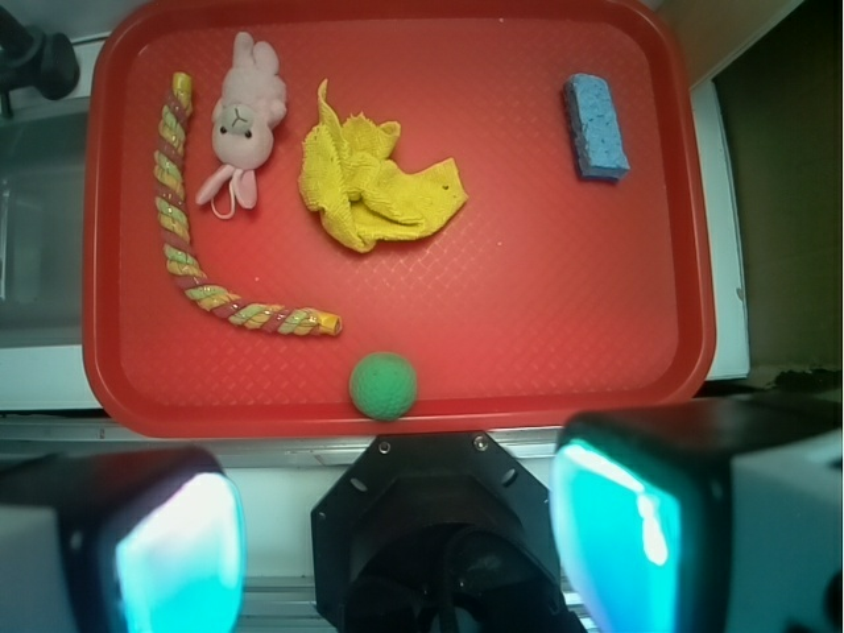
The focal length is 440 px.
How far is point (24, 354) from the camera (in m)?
0.282
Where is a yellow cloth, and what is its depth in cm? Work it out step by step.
Pixel: (375, 186)
Opposite edges: (305, 140), (438, 229)
Size in pixels = √((438 - 305)² + (229 - 140)²) = 160 px
True size ≈ 9.7 cm
Depth = focal length × true size / size in pixels = 440 × 9.7 / 160 = 26.7 cm
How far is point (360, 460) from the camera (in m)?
0.266
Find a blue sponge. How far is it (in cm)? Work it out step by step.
Pixel: (596, 128)
Opposite edges: (585, 75), (606, 179)
Size in pixels = √((606 - 585)² + (179 - 75)²) = 106 px
True size ≈ 7.3 cm
Depth = focal length × true size / size in pixels = 440 × 7.3 / 106 = 30.3 cm
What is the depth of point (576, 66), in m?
0.304
